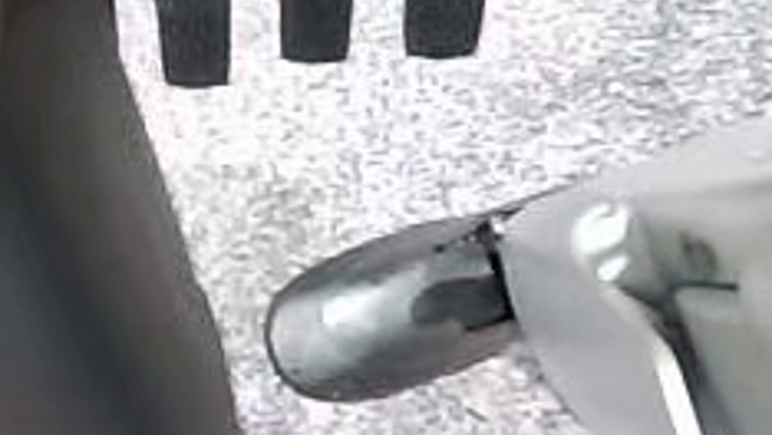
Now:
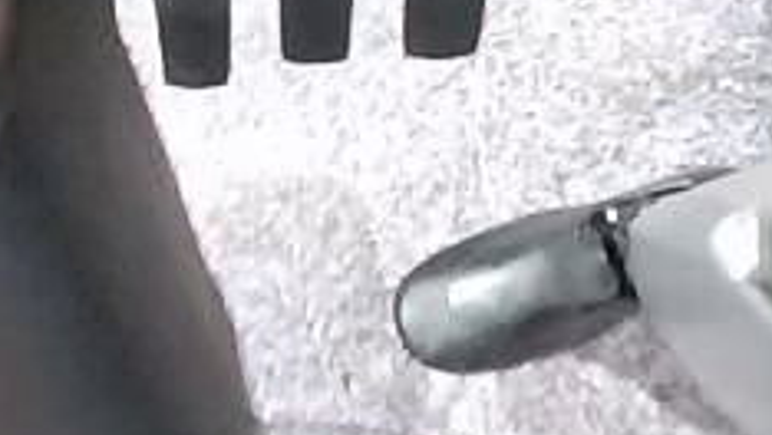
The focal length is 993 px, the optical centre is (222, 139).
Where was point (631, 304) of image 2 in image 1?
[514, 323]
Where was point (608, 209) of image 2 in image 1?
[493, 218]
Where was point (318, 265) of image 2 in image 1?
hidden
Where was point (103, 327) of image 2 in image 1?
on the gripper
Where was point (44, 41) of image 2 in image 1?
on the gripper
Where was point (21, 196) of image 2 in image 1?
on the gripper
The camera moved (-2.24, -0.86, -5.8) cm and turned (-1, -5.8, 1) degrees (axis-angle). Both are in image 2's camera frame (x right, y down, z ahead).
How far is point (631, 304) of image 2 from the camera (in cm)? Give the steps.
Same point in image 1: (514, 323)
Lens distortion: small
Corrected for the turn = (514, 323) rotated by (1, 5.8, -1) degrees = (629, 305)
Parallax in x = 629 - 631 = -2 px, too small to triangulate
Depth ≈ 51.1 cm
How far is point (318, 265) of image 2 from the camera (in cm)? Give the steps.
Same point in image 1: hidden, so can't triangulate
Depth ≈ 54.7 cm
